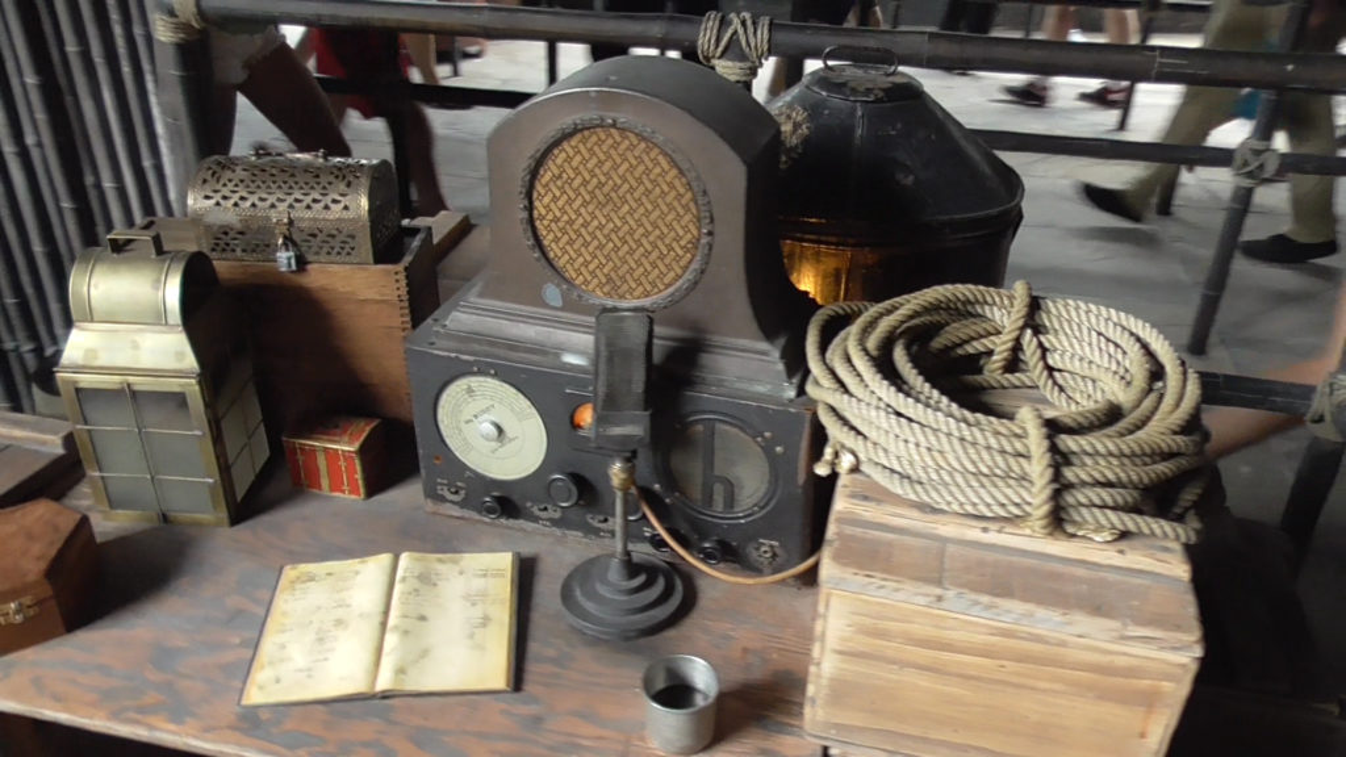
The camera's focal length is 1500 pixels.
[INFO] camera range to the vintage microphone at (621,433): 153.3 centimeters
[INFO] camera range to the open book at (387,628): 157.2 centimeters
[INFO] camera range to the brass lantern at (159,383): 162.1 centimeters
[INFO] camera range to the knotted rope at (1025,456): 134.4 centimeters
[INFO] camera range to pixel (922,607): 133.8 centimeters
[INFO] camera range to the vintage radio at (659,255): 156.4 centimeters
